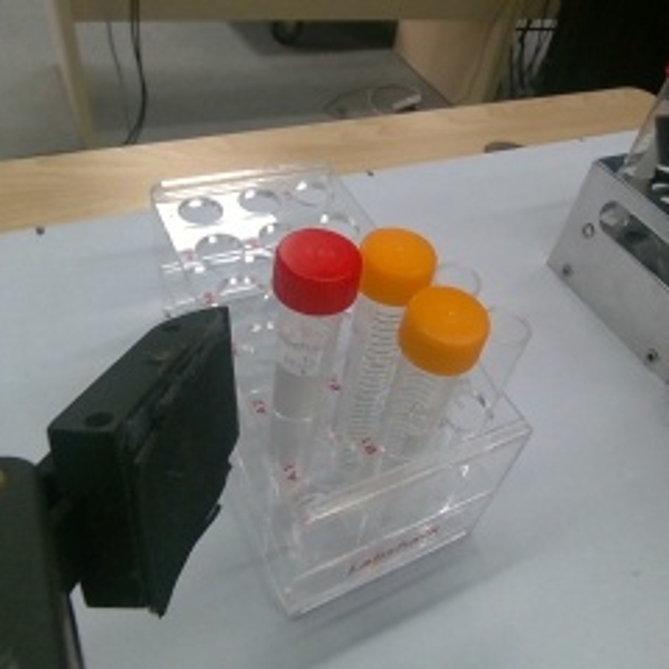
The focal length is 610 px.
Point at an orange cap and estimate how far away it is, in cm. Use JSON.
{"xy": [444, 324], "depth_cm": 14.3}
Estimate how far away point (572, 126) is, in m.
0.56
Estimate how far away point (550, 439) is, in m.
0.28
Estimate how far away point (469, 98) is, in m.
1.96
